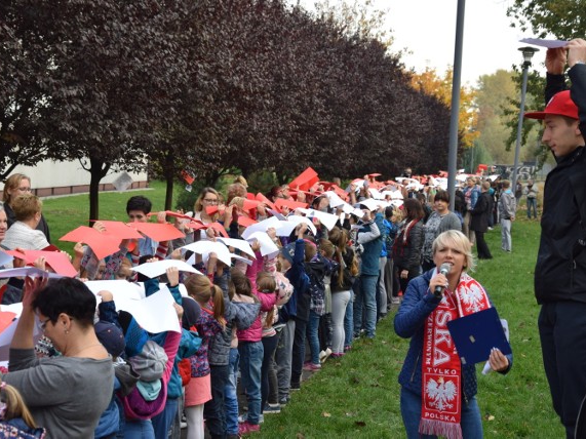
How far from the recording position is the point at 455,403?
5.32 meters

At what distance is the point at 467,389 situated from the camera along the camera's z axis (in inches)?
212

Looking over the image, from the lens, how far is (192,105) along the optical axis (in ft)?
55.4

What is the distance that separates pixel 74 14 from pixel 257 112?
852 centimetres

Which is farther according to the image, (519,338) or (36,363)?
(519,338)

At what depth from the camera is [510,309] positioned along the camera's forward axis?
50.7 feet

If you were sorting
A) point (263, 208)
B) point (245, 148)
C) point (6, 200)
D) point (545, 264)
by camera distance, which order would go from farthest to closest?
point (245, 148)
point (263, 208)
point (6, 200)
point (545, 264)

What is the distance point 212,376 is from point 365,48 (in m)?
35.0

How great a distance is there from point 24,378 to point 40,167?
35.4 meters

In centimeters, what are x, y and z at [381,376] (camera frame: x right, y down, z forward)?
(105, 187, 1042)

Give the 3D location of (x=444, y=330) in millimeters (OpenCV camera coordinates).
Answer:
(931, 683, 5374)

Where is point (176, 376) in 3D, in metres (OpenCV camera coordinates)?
(-0.81, 1.09, 6.06)

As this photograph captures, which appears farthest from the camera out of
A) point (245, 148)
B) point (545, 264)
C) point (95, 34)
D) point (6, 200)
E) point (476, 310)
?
point (245, 148)

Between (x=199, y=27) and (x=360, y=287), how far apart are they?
22.4 ft

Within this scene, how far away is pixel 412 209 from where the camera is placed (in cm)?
1313

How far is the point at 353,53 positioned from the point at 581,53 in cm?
3379

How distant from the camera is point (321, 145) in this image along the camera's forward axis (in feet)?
95.1

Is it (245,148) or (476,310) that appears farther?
(245,148)

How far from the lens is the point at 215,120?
18166 mm

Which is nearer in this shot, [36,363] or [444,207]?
[36,363]

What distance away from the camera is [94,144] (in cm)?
1391

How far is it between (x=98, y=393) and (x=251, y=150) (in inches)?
697

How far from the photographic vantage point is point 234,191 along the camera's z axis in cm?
1030
